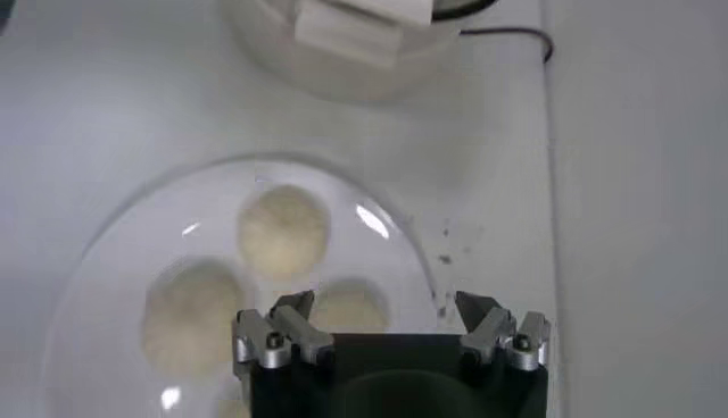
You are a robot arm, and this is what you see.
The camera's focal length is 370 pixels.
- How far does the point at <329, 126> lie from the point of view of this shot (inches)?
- Around 15.5 in.
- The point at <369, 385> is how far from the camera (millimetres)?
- Close to 134 mm.
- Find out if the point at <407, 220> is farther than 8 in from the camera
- Yes.
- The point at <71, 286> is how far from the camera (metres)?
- Its depth is about 0.313 m.
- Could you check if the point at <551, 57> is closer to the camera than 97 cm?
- Yes.
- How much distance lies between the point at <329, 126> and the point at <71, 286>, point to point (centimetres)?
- It comes to 27.3 cm.
